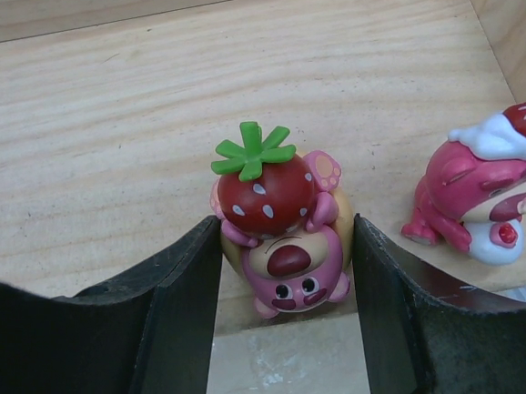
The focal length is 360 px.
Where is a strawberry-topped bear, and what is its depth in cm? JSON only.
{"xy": [270, 193], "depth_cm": 11.0}
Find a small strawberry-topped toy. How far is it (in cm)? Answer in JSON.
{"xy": [475, 189], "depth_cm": 11.1}
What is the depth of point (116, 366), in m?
0.060
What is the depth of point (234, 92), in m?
0.192
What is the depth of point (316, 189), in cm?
12.6
